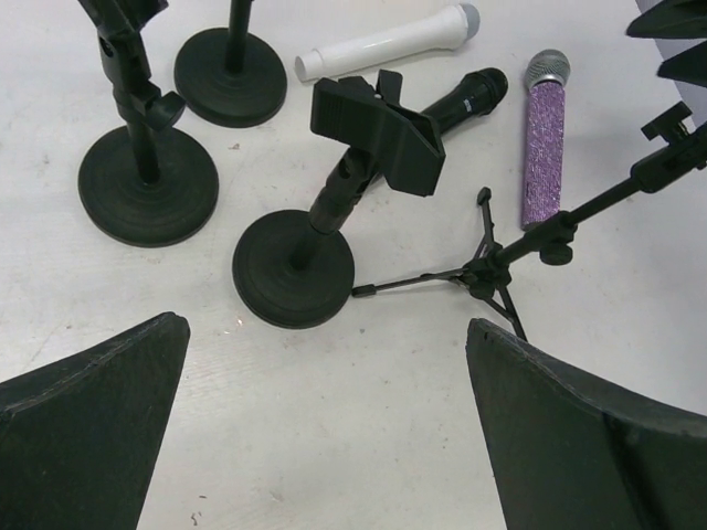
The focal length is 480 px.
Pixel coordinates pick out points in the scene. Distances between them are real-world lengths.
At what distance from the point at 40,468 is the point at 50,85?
0.452 metres

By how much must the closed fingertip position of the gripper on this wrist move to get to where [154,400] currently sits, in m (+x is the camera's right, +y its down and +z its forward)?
(-0.043, 0.017, -0.026)

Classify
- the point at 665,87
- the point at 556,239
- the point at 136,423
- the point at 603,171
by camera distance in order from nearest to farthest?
the point at 136,423, the point at 556,239, the point at 603,171, the point at 665,87

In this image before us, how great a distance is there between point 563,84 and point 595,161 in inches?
4.14

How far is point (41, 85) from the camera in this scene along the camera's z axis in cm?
41.8

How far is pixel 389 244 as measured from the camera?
1.562 feet

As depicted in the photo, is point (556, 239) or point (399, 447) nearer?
point (556, 239)

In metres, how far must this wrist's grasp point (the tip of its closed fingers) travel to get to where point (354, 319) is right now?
0.292

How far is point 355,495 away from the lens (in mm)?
391

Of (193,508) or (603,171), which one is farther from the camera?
(603,171)

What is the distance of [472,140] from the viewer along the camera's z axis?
1.813ft

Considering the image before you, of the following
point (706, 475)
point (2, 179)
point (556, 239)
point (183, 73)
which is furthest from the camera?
point (183, 73)

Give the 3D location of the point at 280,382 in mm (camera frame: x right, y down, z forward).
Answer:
(-62, 99, 401)

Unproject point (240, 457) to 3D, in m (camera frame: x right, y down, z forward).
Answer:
(-0.090, 0.153, 0.373)

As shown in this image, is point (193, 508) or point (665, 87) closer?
point (193, 508)

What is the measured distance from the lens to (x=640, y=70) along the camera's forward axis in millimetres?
694

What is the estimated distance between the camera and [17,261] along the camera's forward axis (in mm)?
367

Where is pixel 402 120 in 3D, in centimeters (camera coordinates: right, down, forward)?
(2.2, -6.4, 21.5)

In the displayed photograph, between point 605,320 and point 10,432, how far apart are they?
56.6cm

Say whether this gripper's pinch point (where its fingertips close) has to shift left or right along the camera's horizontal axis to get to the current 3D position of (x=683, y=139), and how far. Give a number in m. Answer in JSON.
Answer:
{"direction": "right", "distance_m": 0.183}

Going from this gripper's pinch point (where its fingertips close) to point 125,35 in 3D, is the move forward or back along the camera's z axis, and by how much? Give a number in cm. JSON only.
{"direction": "forward", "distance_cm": 8.9}

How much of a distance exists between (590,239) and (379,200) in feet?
0.857

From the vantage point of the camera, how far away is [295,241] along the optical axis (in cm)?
42.7

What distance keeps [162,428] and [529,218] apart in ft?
1.542

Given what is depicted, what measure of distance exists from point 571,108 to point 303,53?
35.3 cm

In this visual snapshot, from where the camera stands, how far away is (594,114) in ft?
2.074

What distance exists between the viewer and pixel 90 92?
430 millimetres
